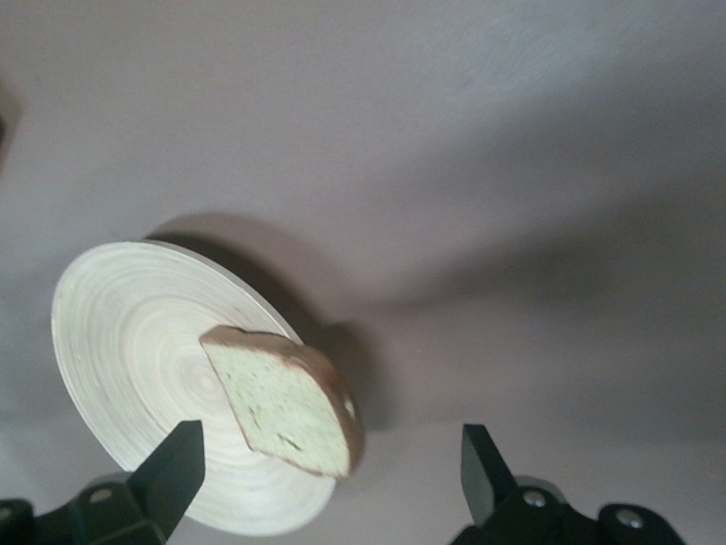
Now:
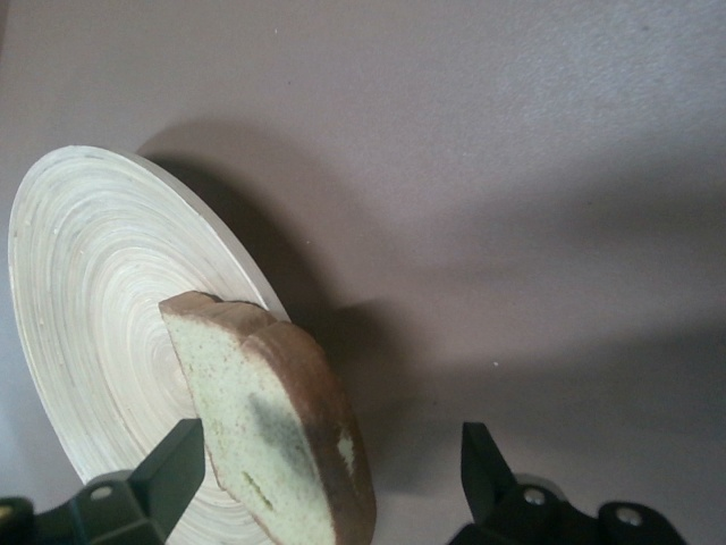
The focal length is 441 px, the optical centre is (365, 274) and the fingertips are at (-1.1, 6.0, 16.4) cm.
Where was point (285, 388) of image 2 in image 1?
[317, 382]
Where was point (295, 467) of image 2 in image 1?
[322, 422]
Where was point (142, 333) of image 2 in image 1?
[171, 355]
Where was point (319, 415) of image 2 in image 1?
[335, 393]
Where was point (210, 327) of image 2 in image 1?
[256, 352]
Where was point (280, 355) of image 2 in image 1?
[311, 366]
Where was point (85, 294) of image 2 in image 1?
[118, 333]
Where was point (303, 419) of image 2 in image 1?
[328, 396]
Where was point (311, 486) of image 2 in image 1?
[333, 429]
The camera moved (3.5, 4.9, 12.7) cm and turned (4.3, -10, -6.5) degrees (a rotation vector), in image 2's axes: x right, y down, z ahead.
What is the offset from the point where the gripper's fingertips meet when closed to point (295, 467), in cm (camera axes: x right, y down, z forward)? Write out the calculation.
Match in image 1: (322, 422)
Lens distortion: small
Without the rotation = (322, 422) rotated by (-4.3, 10, 6.5) degrees = (380, 457)
Shift in x = 380 - 295 = 85 px
Pixels from centre = 380 - 365 = 15 px
Depth = (focal length * move right - pixels from centre * move ahead) / shift = (441 * 3.5 - 15 * 12.7) / 85 = (1543.5 - 190.5) / 85 = 1353 / 85 = 15.9 cm
Right of the camera = (x - centre x) * depth / focal length = (295 - 365) * 15.9 / 441 = -2.5 cm
Down from the camera = (y - centre y) * depth / focal length = (467 - 274) * 15.9 / 441 = 7.0 cm
Offset = (right, down, depth) - fingertips = (-2.5, 7.0, 15.9) - (-1.1, 6.0, 16.4) = (-1.4, 1.0, -0.5) cm
Between the fingers? yes
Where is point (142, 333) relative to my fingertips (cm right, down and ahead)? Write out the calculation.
Match in image 1: (171, 355)
Lens distortion: small
Without the rotation = (171, 355) rotated by (-4.3, 10, 6.5) degrees = (246, 366)
Shift in x = 246 - 142 = 104 px
Pixels from centre = 246 - 365 = -119 px
Depth = (focal length * move right - pixels from centre * move ahead) / shift = (441 * 3.5 - (-119) * 12.7) / 104 = (1543.5 - (-1511.3)) / 104 = 3054.8 / 104 = 29.4 cm
Right of the camera ~ -15.1 cm
Down from the camera ~ 4.0 cm
Offset = (right, down, depth) - fingertips = (-15.1, 4.0, 29.4) - (-1.1, 6.0, 16.4) = (-14.0, -2.0, 13.0) cm
Between the fingers? no
